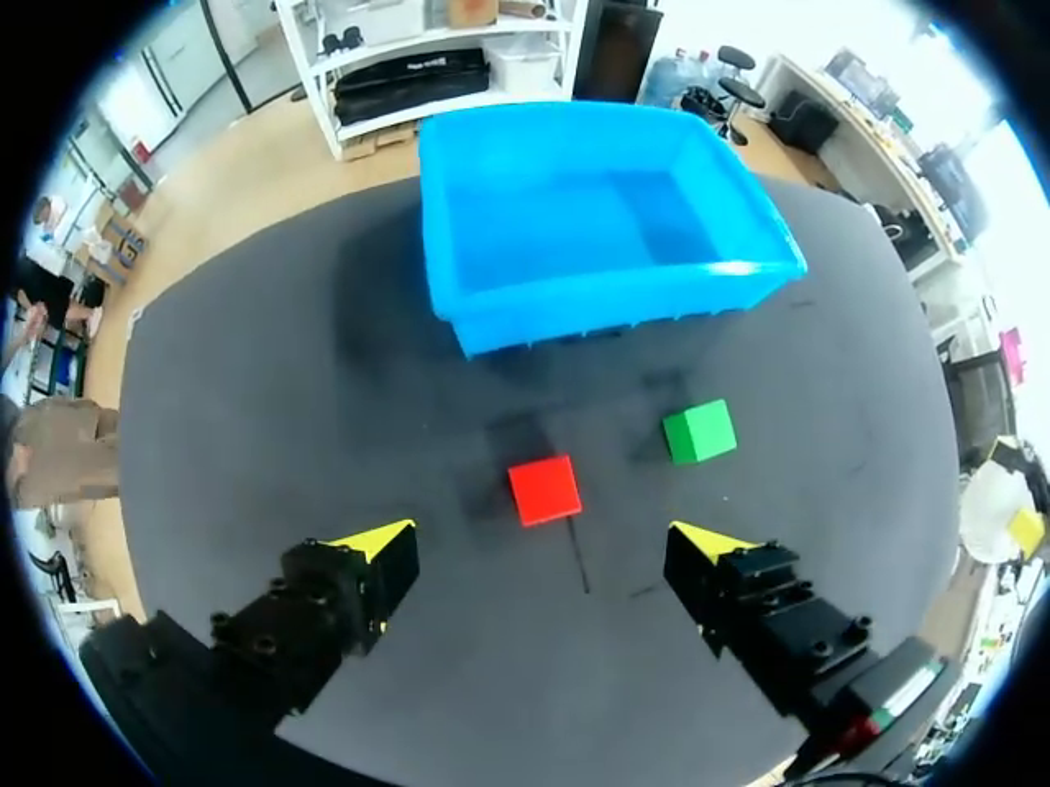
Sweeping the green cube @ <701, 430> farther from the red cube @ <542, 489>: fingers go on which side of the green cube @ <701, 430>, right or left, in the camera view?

left

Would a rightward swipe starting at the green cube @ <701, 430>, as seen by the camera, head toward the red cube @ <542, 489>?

no

